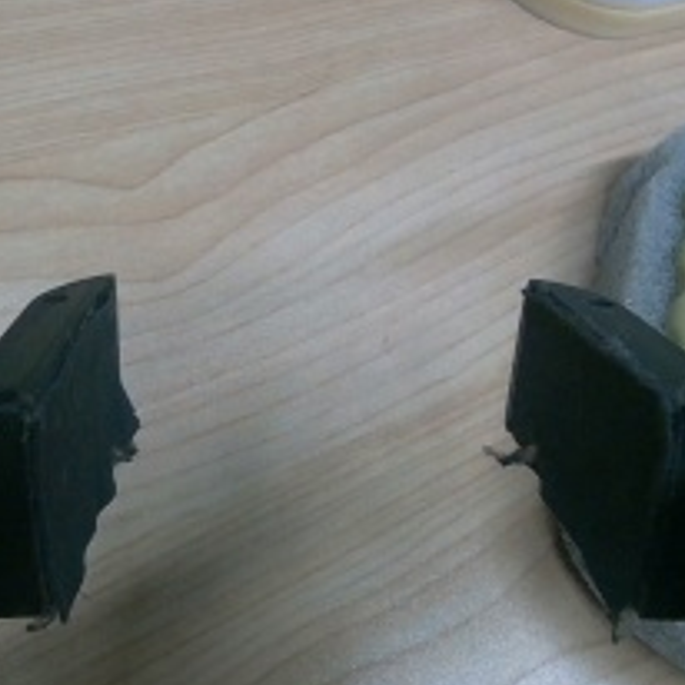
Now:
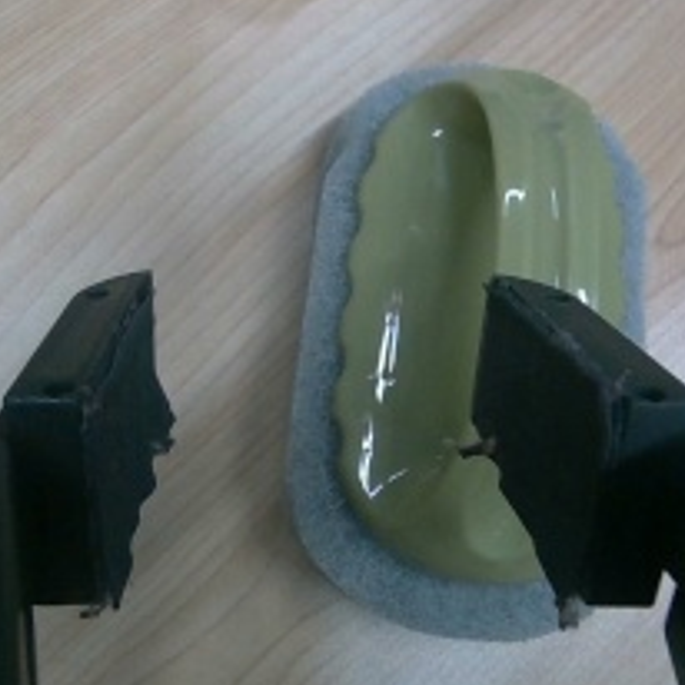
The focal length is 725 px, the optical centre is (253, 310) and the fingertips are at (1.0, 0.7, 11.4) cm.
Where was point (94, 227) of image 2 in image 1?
[374, 174]
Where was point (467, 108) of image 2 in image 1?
out of view
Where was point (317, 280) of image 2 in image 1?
[640, 271]
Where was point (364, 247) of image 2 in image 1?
out of view
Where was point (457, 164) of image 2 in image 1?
out of view
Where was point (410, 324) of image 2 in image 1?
out of view
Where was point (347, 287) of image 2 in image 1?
[678, 281]
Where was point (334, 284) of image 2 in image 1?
[660, 276]
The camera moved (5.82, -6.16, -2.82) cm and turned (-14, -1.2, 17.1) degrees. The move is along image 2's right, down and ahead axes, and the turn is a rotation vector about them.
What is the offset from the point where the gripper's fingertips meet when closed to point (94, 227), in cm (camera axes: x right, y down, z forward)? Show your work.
In image 1: (374, 174)
Lens distortion: small
Corrected for the turn = (374, 174) rotated by (14, 1.2, -17.1) degrees = (323, -56)
Shift in y = -56 − 227 = -283 px
Pixels from centre = -56 − 310 = -366 px
Depth = (focal length × move down − pixels from centre × move ahead) / shift = (725 × (-6.16) − (-366) × (-2.82)) / (-283) = (-4466 − 1032.12) / (-283) = -5498.12 / (-283) = 19.4 cm
Right of the camera = (x − centre x) × depth / focal length = (94 − 253) × 19.4 / 725 = -4.3 cm
Down from the camera = (y − centre y) × depth / focal length = (227 − 310) × 19.4 / 725 = -2.2 cm
From the fingertips = (right, down, depth) − fingertips = (-4.3, -2.2, 19.4) − (1.0, 0.7, 11.4) = (-5.3, -2.9, 8.0) cm
Between the fingers? no
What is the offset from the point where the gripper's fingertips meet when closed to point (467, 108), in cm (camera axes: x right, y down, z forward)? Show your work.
In image 1: out of view, so can't triangulate
Depth ≈ 15.8 cm
Right of the camera = (x − centre x) × depth / focal length = (467 − 253) × 15.8 / 725 = 4.7 cm
Down from the camera = (y − centre y) × depth / focal length = (108 − 310) × 15.8 / 725 = -4.4 cm
From the fingertips = (right, down, depth) − fingertips = (4.7, -4.4, 15.8) − (1.0, 0.7, 11.4) = (3.7, -5.1, 4.4) cm
Between the fingers? no
